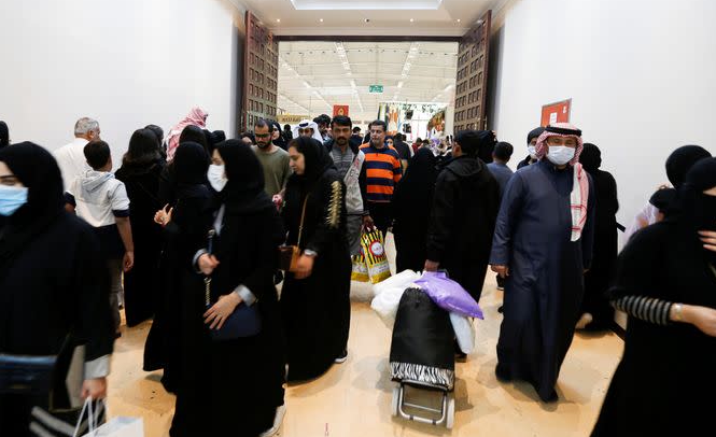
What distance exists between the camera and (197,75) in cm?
751

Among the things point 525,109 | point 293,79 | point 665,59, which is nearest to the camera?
point 665,59

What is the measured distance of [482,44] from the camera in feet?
28.5

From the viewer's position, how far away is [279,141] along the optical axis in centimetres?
684

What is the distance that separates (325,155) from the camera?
270 cm

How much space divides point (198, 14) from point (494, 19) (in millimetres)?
5402

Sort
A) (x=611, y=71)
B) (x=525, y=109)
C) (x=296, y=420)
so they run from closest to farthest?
(x=296, y=420) → (x=611, y=71) → (x=525, y=109)

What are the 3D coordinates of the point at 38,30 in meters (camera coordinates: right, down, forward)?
(-2.87, -1.69, 4.05)

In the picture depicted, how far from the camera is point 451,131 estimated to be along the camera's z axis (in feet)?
42.5

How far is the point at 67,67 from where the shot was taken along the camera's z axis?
4434 mm

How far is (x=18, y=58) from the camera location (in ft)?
12.7

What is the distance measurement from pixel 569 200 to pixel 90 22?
16.1ft

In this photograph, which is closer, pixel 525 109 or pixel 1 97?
pixel 1 97

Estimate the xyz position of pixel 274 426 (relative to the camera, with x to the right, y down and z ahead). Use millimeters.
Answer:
(-423, 1048, 2298)

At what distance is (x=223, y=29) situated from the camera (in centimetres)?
844

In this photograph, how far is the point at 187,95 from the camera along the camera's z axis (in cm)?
718

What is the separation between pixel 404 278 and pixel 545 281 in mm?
808

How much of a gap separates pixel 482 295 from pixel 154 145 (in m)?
3.44

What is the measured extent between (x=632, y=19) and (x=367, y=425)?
13.6 feet

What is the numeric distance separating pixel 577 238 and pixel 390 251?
165 inches

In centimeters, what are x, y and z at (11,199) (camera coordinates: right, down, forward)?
(-97, -5, 125)

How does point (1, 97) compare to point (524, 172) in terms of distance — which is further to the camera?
point (1, 97)

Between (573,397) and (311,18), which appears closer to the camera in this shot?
(573,397)
